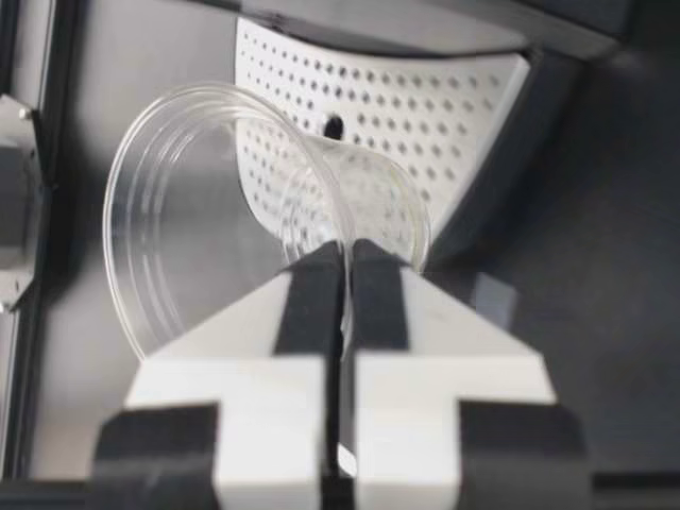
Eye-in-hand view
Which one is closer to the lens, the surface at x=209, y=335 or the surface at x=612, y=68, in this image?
The surface at x=209, y=335.
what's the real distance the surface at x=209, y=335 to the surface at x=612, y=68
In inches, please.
8.1 inches.
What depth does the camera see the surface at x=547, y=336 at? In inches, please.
9.9 inches.
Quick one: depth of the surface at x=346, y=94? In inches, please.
11.5 inches.
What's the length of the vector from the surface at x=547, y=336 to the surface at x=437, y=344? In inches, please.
7.4 inches.
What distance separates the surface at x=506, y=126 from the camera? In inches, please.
9.3 inches.
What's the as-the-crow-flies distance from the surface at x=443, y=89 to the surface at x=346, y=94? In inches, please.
2.1 inches.
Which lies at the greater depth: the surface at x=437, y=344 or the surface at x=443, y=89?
The surface at x=443, y=89.
